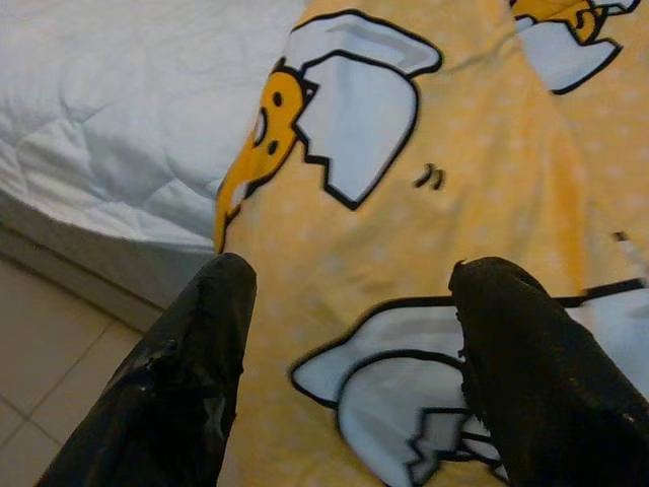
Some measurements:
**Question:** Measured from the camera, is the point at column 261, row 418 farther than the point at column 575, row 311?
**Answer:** Yes

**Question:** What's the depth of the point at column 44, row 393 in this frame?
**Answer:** 34.3in

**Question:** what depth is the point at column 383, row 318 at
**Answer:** 10.3in

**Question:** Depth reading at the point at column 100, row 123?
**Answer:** 16.7in

